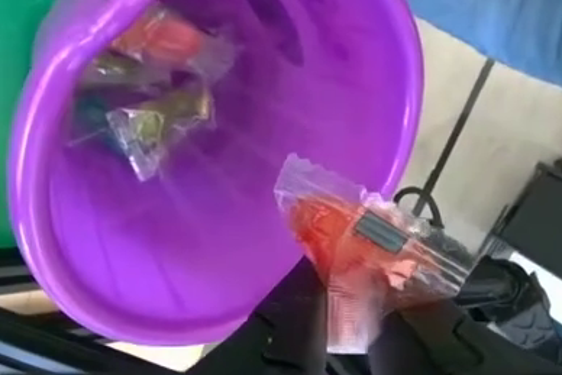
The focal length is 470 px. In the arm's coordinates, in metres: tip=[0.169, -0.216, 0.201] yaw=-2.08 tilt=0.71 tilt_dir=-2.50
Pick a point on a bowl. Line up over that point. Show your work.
Bowl: at (97, 291)
Spot straight below the gripper: (78, 51)
Error right in the picture ≈ -0.043 m (measured in the arm's xy plane; from this camera angle, the point appears right of the landing spot)
Error up in the picture ≈ -0.046 m
Picture right, in the arm's axes = (cos(yaw), sin(yaw)) = (cos(-2.08), sin(-2.08)) = (-0.487, -0.873)
Picture up, in the arm's axes = (-sin(yaw), cos(yaw)) = (0.873, -0.487)
Move = error right × picture right + error up × picture up = -0.043 × (-0.487, -0.873) + (-0.046) × (0.873, -0.487) = (-0.019, 0.060) m
Goal = tip + move = (0.169, -0.216) + (-0.019, 0.060) = (0.150, -0.156) m
Length of the move = √((-0.019)² + 0.060²) = 0.063 m
Already lined up (within 0.02 m)? 0.063 ≥ 0.02, so no
